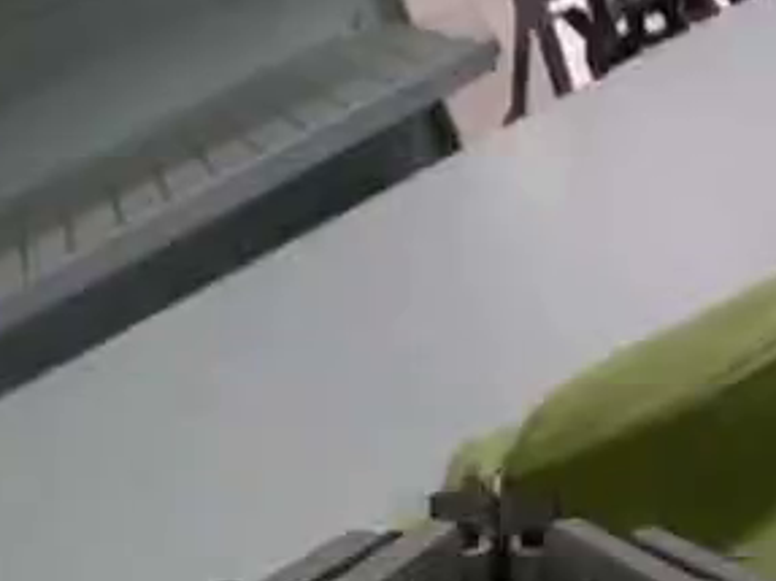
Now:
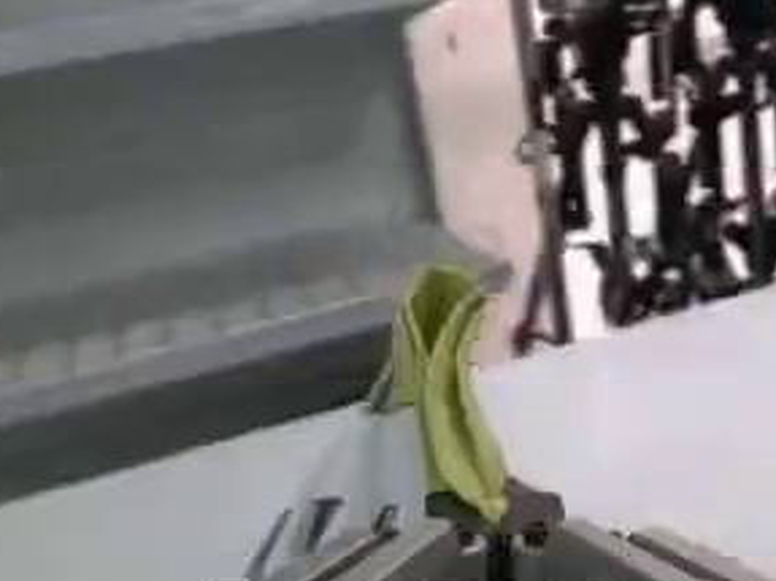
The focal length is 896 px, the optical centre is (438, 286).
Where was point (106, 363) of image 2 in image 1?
[107, 235]
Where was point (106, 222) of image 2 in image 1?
[66, 97]
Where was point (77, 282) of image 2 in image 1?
[53, 165]
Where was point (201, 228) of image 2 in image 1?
[164, 81]
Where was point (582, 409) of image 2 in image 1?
[630, 139]
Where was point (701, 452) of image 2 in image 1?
[769, 146]
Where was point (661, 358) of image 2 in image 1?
[693, 75]
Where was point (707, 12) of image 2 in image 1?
out of view
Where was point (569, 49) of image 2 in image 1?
out of view
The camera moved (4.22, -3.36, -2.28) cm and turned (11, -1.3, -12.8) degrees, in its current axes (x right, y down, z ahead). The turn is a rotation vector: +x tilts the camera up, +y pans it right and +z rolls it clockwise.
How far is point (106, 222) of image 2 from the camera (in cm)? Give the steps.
Match in image 1: (66, 97)
Lens distortion: small
With the camera's turn undone = (66, 97) rotated by (-11, 1.3, 12.8) degrees = (130, 199)
Shift in x = 130 − 106 = 24 px
Pixels from centre = 130 − 438 = -308 px
Depth = (focal length × move right − pixels from centre × move ahead) / shift = (896 × 4.22 − (-308) × (-2.28)) / 24 = (3781.12 − 702.24) / 24 = 3078.88 / 24 = 128.3 cm
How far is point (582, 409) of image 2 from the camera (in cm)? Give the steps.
Match in image 1: (630, 139)
Lens distortion: small
With the camera's turn undone = (630, 139) rotated by (-11, 1.3, 12.8) degrees = (658, 359)
Shift in x = 658 − 582 = 76 px
Pixels from centre = 658 − 438 = 220 px
Depth = (focal length × move right − pixels from centre × move ahead) / shift = (896 × 4.22 − 220 × (-2.28)) / 76 = (3781.12 − (-501.6)) / 76 = 4282.72 / 76 = 56.4 cm
